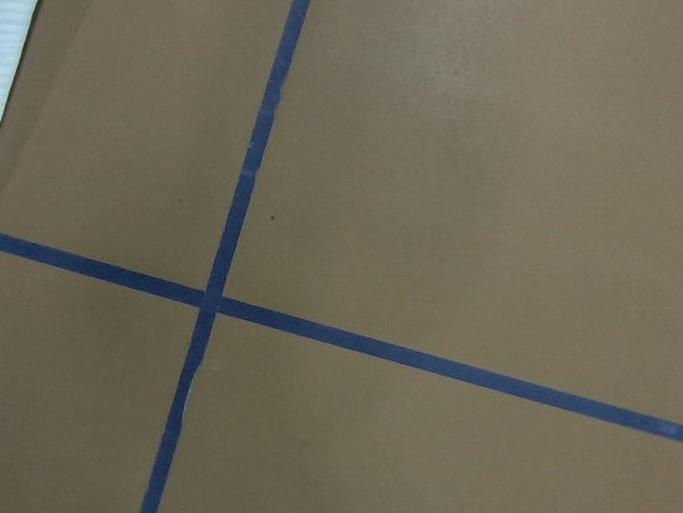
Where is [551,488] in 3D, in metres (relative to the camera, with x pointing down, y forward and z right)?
(0.137, 0.339, 0.123)

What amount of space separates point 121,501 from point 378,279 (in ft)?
0.64

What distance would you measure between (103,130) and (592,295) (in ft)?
1.00

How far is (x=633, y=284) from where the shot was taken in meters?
0.34

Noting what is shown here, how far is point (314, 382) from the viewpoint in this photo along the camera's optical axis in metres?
0.34

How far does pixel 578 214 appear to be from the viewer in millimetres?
345

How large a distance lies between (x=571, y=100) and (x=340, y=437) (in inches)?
9.52

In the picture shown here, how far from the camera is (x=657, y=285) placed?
13.59 inches

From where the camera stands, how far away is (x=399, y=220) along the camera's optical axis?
1.120ft

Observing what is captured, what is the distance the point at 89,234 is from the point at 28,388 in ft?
0.31

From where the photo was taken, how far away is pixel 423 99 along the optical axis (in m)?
0.34

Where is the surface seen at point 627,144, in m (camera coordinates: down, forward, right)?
(-0.067, 0.347, 0.171)

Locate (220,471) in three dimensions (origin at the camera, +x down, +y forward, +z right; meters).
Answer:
(0.124, 0.333, -0.070)

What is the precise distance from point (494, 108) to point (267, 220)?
151 mm

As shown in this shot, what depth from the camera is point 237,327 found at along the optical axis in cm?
33.6

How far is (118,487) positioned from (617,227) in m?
0.33

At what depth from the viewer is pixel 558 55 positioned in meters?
0.35

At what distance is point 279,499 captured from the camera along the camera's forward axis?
334mm
